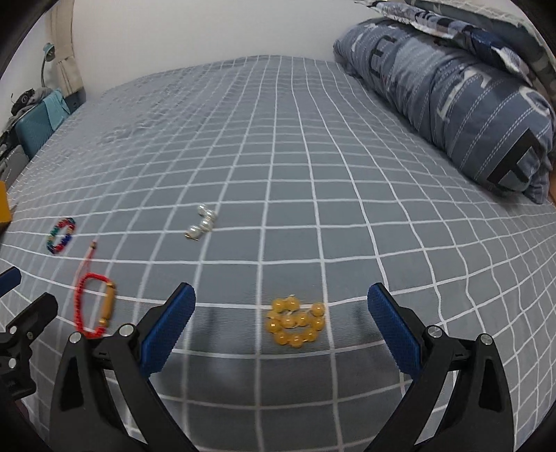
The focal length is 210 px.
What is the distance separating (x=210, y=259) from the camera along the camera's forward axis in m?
0.168

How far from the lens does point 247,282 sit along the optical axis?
0.157m

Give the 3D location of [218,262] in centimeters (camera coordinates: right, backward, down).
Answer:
(-5.3, -16.6, 2.9)

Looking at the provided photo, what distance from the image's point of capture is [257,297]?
148 mm

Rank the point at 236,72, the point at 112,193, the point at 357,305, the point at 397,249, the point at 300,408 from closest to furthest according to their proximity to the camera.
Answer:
the point at 300,408 → the point at 357,305 → the point at 397,249 → the point at 112,193 → the point at 236,72

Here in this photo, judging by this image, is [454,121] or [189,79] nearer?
[454,121]

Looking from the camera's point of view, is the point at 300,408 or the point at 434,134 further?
the point at 434,134

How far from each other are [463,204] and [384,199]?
13.8cm

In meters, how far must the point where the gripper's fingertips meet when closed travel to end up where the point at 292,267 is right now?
0.037

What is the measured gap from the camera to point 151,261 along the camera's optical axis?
0.534 ft

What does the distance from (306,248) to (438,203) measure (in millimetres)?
187

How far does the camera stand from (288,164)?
269mm

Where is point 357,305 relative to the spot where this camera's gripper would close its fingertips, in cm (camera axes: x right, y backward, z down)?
(5.2, -1.4, 2.1)

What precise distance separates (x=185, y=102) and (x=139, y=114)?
158 millimetres

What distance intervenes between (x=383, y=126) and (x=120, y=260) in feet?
1.708

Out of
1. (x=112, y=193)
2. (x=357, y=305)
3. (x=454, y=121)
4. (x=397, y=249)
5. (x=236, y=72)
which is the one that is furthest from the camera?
(x=236, y=72)

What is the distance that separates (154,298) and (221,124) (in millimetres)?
357

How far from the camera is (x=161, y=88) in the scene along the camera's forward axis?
1.983 ft

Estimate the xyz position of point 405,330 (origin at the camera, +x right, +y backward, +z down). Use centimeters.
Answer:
(4.9, -7.0, 4.2)

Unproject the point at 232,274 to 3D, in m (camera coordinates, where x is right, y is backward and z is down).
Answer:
(-0.040, -0.161, 0.037)

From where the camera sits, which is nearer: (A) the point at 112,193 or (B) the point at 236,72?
(A) the point at 112,193

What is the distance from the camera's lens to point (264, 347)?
12.5cm

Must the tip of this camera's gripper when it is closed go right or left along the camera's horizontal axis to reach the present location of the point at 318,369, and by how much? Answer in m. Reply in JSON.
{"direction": "right", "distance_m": 0.021}

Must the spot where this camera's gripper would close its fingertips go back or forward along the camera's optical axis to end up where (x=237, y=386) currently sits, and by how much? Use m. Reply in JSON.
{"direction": "back", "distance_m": 0.023}

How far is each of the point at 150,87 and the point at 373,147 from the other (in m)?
0.881

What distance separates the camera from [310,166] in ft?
0.874

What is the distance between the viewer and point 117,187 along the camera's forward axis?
240mm
